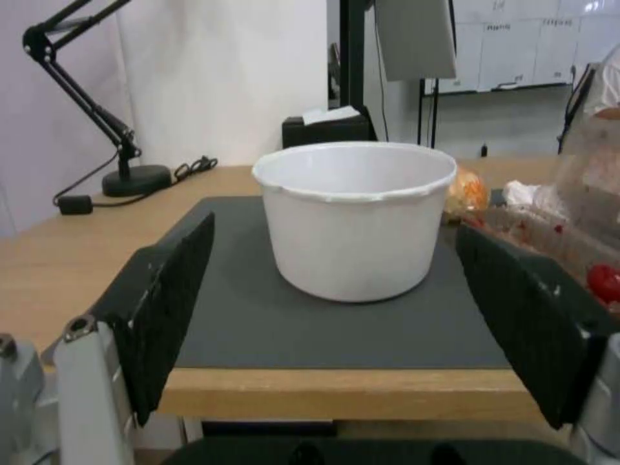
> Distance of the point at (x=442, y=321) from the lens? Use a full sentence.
From the lens, the point at (x=442, y=321) is about 0.291 m away.
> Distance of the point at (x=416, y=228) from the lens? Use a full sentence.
From the lens, the point at (x=416, y=228) is about 0.290 m away.
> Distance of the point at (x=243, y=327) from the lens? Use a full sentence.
From the lens, the point at (x=243, y=327) is about 0.301 m away.
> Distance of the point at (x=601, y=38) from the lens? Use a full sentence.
From the lens, the point at (x=601, y=38) is about 2.603 m away.
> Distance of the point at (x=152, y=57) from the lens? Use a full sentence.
From the lens, the point at (x=152, y=57) is about 0.801 m away.
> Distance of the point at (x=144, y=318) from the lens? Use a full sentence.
From the lens, the point at (x=144, y=318) is about 0.087 m away.
